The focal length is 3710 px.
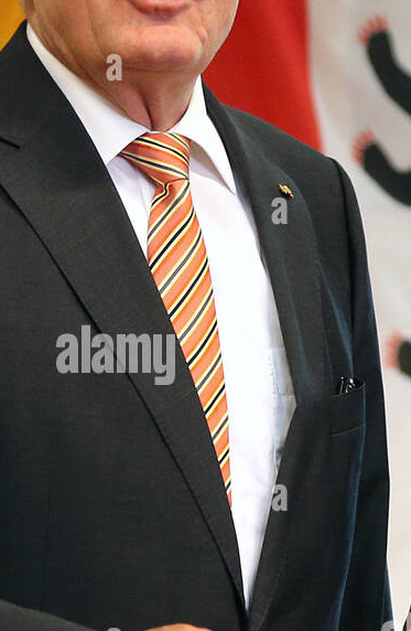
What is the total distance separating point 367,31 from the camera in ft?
27.8

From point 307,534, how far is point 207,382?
0.20m

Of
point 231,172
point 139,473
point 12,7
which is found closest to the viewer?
point 139,473

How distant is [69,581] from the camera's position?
141 inches

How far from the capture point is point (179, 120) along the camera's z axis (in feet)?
13.6

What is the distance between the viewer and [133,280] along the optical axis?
12.2ft

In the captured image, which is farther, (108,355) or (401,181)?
(401,181)

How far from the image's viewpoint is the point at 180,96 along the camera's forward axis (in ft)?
13.4

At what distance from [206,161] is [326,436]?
404 millimetres

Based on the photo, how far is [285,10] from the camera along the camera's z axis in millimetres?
8393

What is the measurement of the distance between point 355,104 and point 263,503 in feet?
15.4

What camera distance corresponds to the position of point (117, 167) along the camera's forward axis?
4.01m

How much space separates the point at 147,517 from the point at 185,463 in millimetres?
70

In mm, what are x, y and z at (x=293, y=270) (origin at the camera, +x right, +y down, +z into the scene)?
(98, -50, 4154)

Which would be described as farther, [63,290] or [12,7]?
[12,7]

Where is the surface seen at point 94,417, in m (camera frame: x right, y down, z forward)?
(-0.11, 0.10, 3.59)

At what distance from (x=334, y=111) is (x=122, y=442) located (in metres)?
4.85

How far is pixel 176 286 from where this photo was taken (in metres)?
3.86

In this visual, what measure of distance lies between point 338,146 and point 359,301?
3.95m

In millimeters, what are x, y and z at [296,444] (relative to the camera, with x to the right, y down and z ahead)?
(94, 132, 3824)

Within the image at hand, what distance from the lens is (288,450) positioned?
380 centimetres

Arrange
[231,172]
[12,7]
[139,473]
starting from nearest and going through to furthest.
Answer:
[139,473]
[231,172]
[12,7]

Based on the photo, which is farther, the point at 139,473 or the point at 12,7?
the point at 12,7
